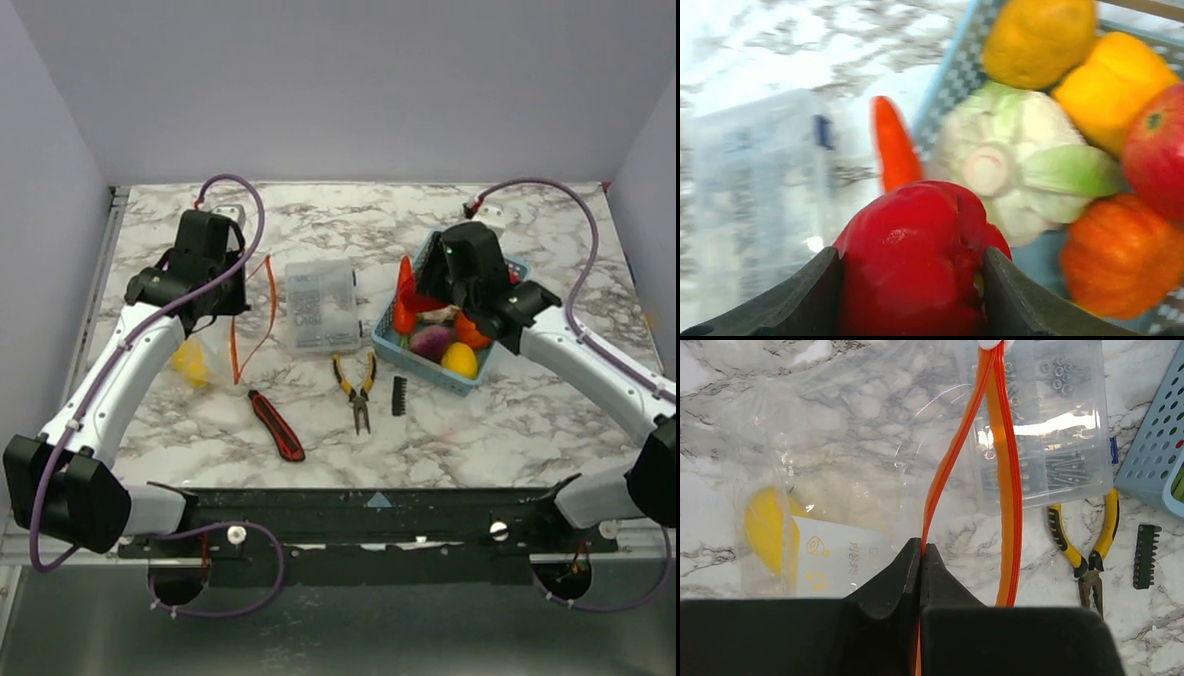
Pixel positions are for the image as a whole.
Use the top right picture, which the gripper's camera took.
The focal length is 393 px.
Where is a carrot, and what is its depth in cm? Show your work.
Pixel: (893, 144)
Edge pixels: (874, 145), (911, 139)
Apparent size = √((911 − 874)² + (145 − 139)²) = 37 px
Actual size ≈ 2.2 cm
Distance from the camera = focal length × actual size ÷ apparent size = 393 × 2.2 ÷ 37 = 23.4 cm
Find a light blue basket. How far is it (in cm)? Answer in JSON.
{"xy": [959, 73], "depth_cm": 28.4}
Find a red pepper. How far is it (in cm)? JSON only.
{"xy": [914, 263], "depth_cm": 12.0}
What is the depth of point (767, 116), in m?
0.35
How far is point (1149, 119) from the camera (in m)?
0.21
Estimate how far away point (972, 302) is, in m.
0.13
